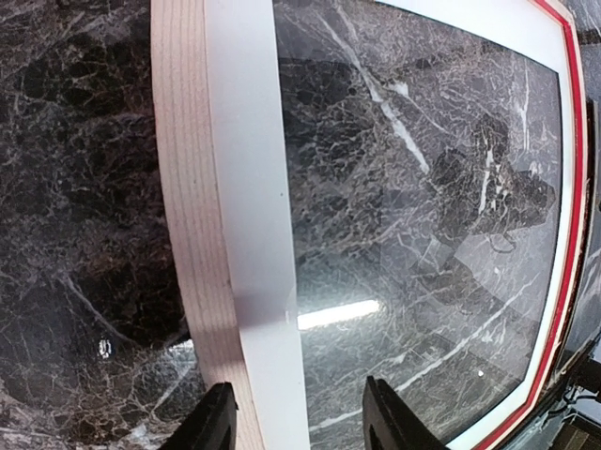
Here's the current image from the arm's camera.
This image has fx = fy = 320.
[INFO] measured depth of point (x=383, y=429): 69 millimetres
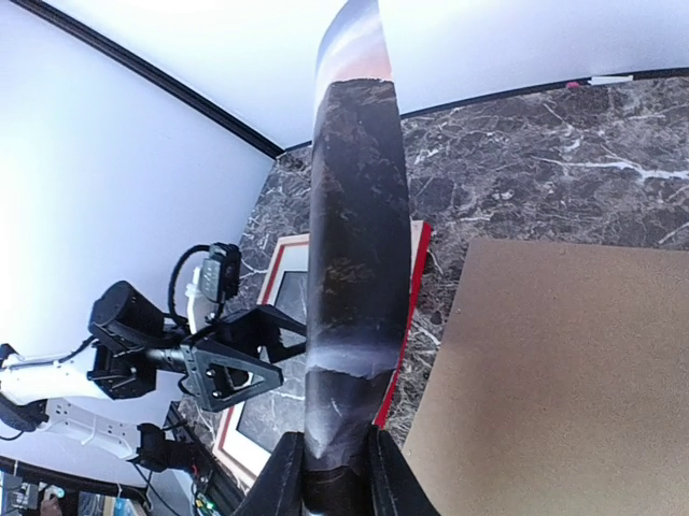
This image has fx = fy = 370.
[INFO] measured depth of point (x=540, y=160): 389 millimetres
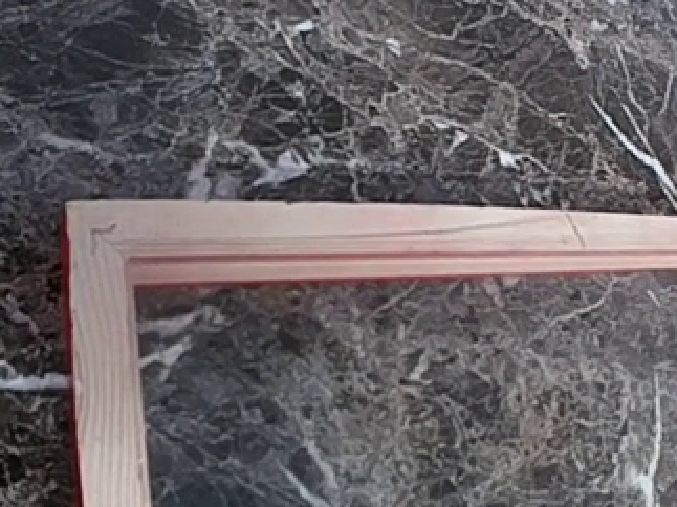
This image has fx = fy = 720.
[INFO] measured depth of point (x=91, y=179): 199 millimetres
